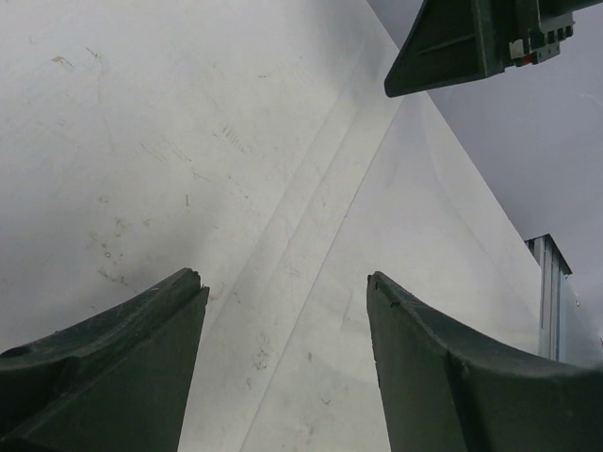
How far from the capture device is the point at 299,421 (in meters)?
0.23

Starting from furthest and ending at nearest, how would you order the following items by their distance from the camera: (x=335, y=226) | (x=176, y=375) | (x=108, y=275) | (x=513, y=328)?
1. (x=513, y=328)
2. (x=335, y=226)
3. (x=108, y=275)
4. (x=176, y=375)

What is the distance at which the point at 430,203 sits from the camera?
0.38 metres

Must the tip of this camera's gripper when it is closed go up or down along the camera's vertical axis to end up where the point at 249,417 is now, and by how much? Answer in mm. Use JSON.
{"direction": "down", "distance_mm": 79}

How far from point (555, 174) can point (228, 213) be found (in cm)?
46.6

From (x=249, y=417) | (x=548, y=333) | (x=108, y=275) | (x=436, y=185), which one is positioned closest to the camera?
(x=108, y=275)

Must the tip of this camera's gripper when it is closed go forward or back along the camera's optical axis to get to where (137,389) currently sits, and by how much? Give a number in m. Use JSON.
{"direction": "back", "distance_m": 0.060}

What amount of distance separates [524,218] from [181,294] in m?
0.58

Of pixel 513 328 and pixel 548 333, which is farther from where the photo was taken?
pixel 548 333

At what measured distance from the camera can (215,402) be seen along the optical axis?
194 mm

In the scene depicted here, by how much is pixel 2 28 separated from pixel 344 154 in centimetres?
21.0

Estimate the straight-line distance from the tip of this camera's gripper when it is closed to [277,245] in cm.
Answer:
9.3

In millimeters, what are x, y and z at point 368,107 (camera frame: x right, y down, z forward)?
(56, -99, 343)

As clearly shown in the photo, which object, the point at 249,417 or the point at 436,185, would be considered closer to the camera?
the point at 249,417

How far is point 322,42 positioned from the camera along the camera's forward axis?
31.6 centimetres

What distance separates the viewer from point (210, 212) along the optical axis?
214 mm

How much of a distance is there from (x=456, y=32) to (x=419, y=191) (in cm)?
15.5

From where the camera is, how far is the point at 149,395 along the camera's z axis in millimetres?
96

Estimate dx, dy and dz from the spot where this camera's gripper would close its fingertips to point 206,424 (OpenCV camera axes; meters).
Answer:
(-0.037, 0.074, 0.039)

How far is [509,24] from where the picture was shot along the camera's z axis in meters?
0.24

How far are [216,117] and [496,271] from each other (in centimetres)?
36.4

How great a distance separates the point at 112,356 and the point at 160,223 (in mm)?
123

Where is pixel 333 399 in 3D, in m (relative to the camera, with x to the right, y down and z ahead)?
(0.019, 0.106, 0.247)

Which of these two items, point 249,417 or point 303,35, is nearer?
point 249,417

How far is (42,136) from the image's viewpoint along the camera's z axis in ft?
0.54

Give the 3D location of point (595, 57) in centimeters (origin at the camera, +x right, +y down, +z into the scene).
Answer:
(28.8, -16.5, 40.0)

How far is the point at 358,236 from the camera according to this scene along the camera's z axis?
11.68 inches
